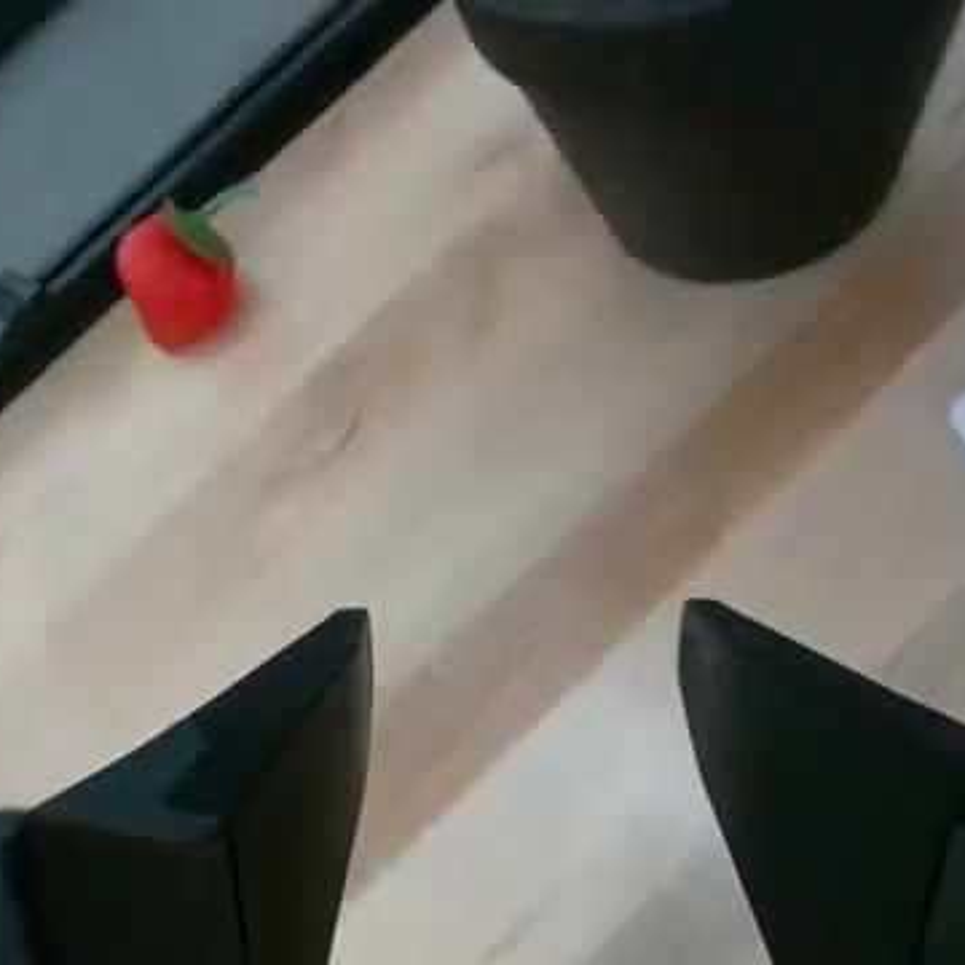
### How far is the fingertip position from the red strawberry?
Looks like 21.3 cm.

